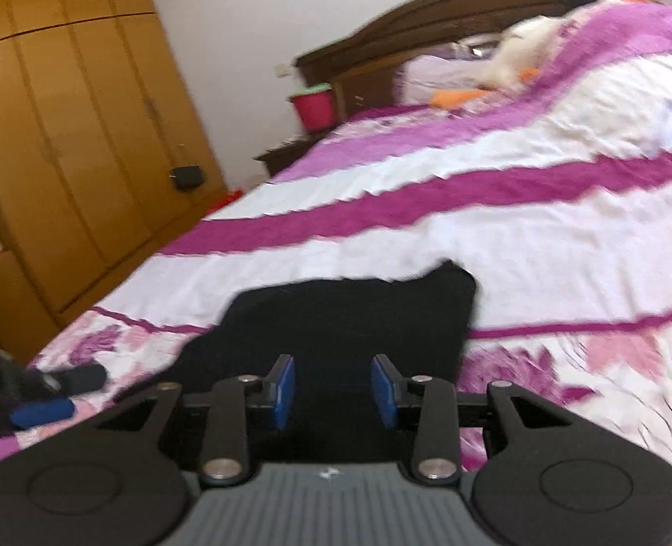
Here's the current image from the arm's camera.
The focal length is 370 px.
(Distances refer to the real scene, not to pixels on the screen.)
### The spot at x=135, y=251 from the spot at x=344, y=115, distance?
around 145 centimeters

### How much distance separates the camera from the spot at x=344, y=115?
around 193 centimeters

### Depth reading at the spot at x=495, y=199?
around 44 centimeters

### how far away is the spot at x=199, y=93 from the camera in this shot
around 235 centimeters

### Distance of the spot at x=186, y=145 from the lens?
around 234 centimeters

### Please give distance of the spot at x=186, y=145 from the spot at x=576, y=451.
around 271 centimeters

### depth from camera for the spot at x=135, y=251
around 195 centimeters

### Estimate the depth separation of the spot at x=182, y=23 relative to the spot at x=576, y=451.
around 200 centimeters

